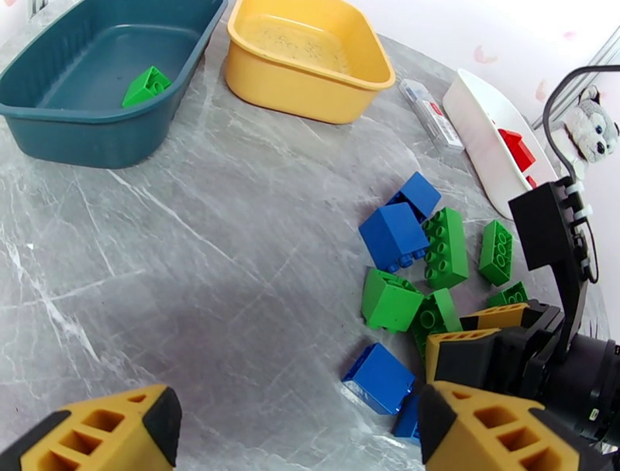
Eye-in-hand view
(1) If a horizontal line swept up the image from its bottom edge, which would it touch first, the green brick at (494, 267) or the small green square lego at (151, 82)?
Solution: the green brick
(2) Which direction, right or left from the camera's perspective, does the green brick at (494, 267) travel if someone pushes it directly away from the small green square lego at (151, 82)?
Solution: right
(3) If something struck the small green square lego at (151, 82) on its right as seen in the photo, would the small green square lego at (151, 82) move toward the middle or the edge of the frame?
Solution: the edge
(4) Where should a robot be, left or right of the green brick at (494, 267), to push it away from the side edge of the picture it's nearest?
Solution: right
